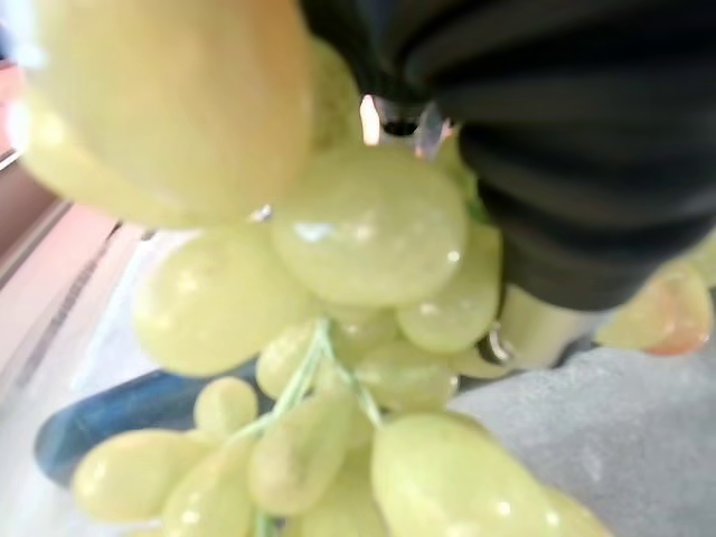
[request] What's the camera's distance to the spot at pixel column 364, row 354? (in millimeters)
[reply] 100 millimeters
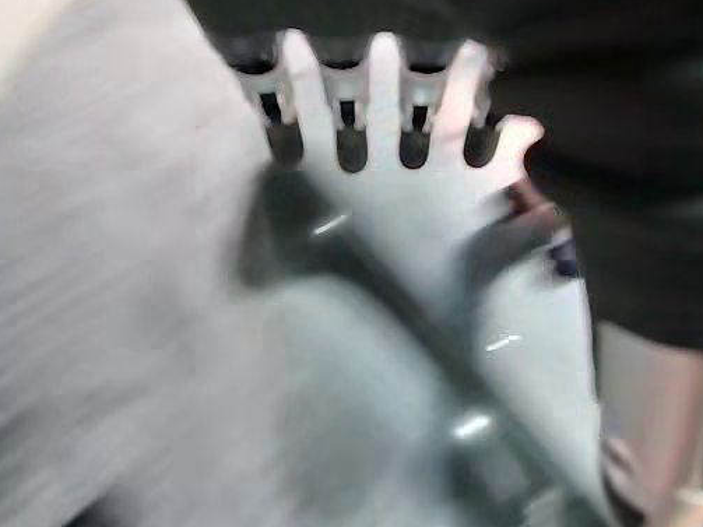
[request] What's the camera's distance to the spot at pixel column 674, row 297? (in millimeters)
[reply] 82 millimeters
